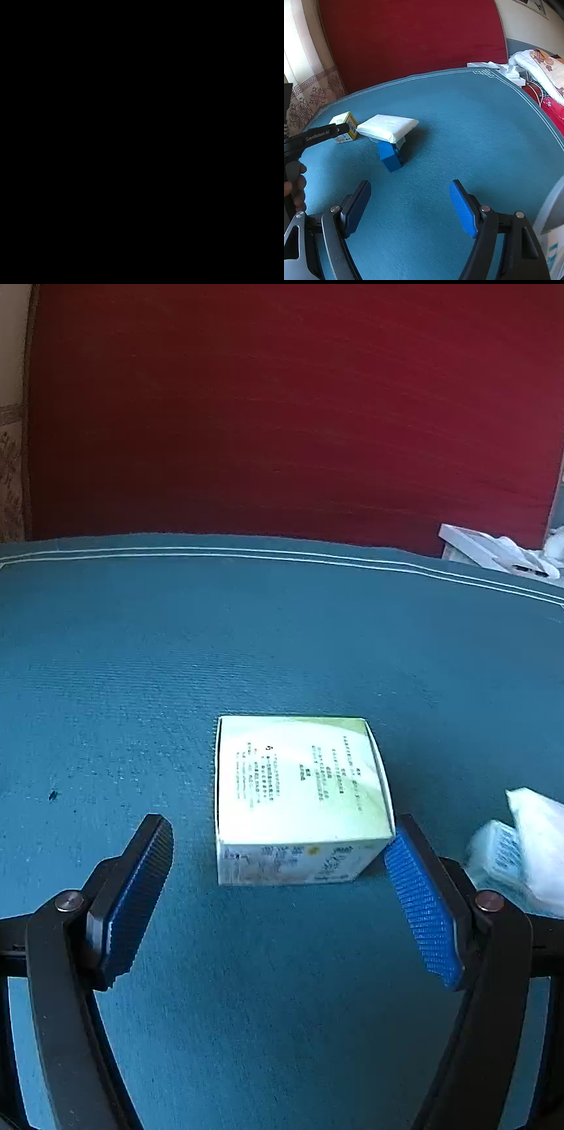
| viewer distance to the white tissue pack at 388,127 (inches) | 6.7 |
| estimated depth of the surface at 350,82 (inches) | 38.6 |
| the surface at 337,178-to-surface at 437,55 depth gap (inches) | 31.6 |
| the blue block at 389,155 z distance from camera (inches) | 6.2 |
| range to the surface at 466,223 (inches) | 2.9 |
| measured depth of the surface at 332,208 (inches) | 2.5 |
